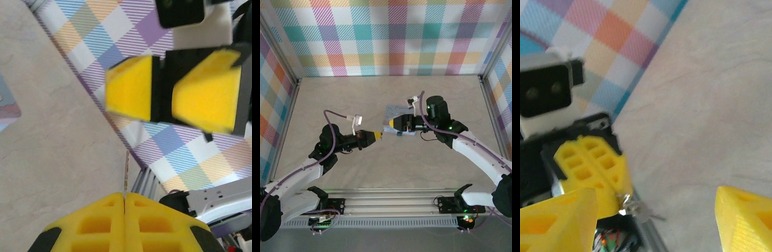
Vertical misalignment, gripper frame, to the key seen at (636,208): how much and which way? 5.4 cm down
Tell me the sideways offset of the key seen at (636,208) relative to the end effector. 1.2 cm left
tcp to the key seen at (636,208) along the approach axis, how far 4.2 cm
